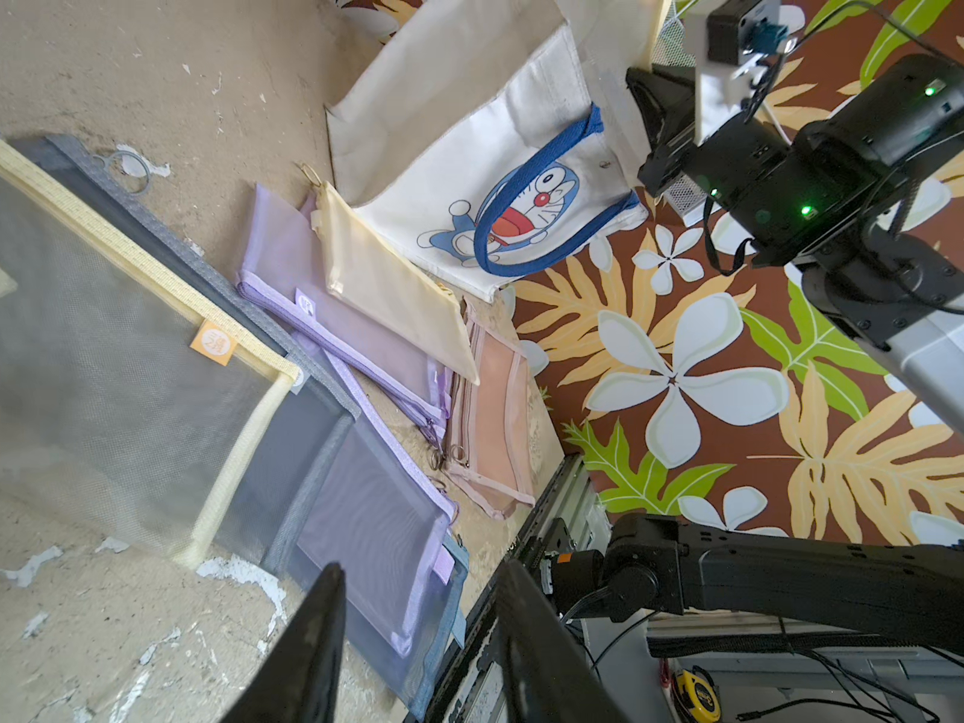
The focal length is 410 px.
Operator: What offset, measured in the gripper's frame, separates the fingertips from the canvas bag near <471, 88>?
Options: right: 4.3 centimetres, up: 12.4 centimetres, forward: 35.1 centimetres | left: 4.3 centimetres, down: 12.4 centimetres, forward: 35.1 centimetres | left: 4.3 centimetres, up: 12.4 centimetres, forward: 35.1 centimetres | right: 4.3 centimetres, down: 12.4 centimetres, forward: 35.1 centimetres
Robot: right: 4.3 centimetres, up: 12.4 centimetres, forward: 35.1 centimetres
